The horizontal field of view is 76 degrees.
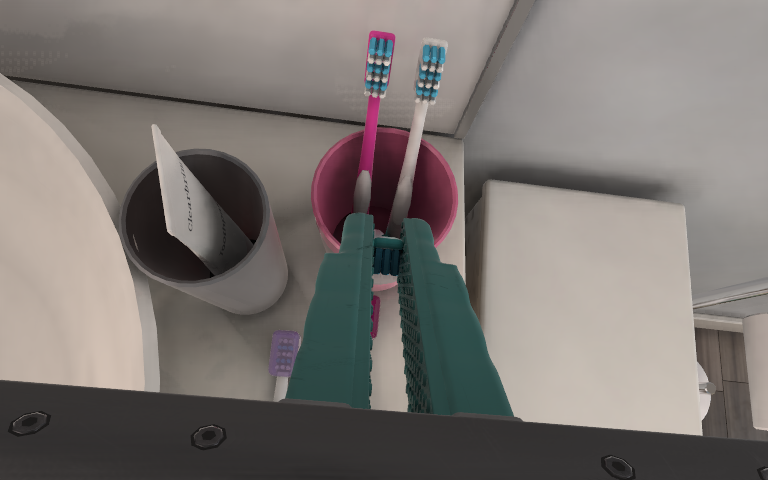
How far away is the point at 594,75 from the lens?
329 mm

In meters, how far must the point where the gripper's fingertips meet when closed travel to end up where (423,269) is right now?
0.06

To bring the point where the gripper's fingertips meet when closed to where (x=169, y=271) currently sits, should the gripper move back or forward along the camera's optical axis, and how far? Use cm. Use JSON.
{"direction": "forward", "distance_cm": 5.4}

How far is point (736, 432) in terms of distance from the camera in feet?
3.50

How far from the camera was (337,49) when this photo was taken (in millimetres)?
314

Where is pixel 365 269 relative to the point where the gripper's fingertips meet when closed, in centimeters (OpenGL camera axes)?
(-0.6, -0.8, 5.6)

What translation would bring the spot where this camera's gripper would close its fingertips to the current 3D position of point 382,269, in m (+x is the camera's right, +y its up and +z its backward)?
(-0.001, -0.010, 0.021)

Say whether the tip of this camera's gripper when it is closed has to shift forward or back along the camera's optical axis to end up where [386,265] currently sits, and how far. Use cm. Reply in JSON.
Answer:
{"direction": "back", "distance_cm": 2.2}

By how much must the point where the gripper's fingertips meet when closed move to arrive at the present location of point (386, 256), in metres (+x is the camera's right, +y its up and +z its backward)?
(0.000, -0.005, 0.022)

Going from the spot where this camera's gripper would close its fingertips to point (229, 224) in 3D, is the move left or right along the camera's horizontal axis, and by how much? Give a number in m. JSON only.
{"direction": "left", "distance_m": 0.082}

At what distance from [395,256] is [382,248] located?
0.037 ft

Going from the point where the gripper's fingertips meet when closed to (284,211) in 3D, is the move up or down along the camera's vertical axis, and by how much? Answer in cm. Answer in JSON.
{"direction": "up", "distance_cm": 2.3}

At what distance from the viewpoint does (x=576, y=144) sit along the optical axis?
419 millimetres

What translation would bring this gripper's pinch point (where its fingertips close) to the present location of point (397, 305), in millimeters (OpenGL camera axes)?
(9, -47, -153)

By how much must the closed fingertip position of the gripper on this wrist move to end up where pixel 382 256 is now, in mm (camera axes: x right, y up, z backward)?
(-1, -5, 17)

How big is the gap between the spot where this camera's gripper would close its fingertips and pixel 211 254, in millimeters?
85

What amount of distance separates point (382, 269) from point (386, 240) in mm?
11

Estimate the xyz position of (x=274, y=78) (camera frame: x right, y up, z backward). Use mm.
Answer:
(-78, 115, -351)

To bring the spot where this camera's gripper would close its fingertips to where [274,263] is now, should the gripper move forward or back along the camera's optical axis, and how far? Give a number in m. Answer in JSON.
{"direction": "forward", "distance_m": 0.070}
